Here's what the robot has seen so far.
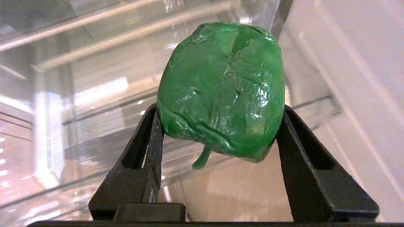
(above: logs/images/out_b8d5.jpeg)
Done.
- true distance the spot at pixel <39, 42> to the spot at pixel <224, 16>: 319mm
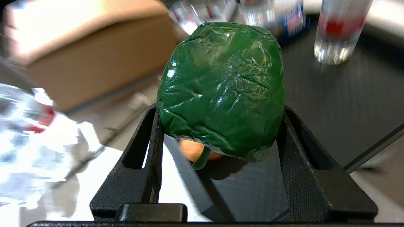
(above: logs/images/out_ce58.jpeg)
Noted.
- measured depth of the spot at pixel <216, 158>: 386mm
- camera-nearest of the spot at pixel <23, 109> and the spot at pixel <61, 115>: the spot at pixel <23, 109>
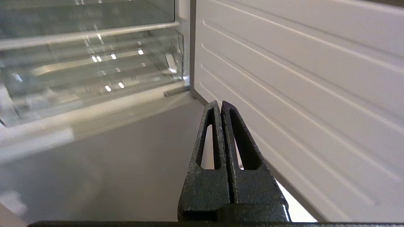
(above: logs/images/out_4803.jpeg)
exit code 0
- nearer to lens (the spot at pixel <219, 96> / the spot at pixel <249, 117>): the spot at pixel <249, 117>
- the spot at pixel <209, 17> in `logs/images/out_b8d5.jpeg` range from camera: 391mm
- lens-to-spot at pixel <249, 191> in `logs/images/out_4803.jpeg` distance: 72mm
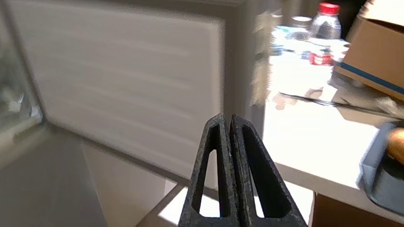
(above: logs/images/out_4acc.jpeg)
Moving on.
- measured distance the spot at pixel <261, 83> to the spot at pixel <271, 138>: 220mm
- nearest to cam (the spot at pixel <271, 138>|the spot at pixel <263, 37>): the spot at pixel <263, 37>
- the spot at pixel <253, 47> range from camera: 408mm
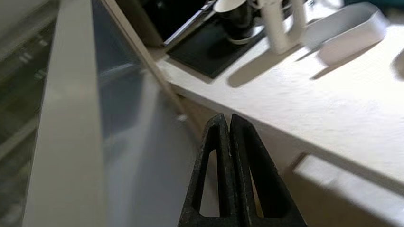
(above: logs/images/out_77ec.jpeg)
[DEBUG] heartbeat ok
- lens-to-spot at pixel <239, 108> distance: 648mm
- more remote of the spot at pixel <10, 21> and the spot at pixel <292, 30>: the spot at pixel <292, 30>
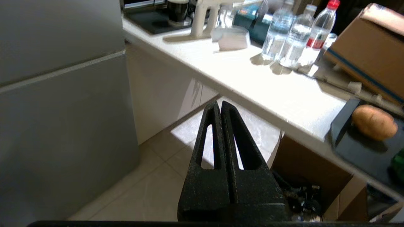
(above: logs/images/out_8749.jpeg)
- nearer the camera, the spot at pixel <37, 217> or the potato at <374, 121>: the potato at <374, 121>
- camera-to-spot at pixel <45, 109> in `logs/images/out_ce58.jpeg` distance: 474mm
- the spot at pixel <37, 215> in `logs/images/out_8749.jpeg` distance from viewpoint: 845mm
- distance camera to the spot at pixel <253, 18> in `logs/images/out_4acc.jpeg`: 388mm
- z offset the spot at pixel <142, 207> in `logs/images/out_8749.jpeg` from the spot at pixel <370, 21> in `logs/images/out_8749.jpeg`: 502mm
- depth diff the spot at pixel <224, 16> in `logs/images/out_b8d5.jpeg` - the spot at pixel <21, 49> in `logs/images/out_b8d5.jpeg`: 90mm
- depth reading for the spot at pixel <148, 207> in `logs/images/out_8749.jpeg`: 1097mm
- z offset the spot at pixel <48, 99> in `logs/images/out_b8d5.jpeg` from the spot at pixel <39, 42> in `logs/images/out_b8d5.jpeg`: 82mm
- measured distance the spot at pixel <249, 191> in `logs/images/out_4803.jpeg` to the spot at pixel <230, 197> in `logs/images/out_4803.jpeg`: 7mm
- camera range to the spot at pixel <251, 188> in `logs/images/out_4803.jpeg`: 73mm
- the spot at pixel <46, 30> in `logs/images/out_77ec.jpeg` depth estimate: 616mm
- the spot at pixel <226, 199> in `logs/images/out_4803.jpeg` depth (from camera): 70mm
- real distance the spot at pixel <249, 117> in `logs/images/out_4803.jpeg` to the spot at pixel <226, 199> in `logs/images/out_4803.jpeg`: 394mm
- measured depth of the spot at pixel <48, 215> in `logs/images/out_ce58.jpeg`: 424mm
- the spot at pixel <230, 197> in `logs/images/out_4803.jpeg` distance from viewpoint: 72mm
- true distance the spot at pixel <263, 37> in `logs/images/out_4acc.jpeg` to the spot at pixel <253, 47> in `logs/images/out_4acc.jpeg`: 31mm
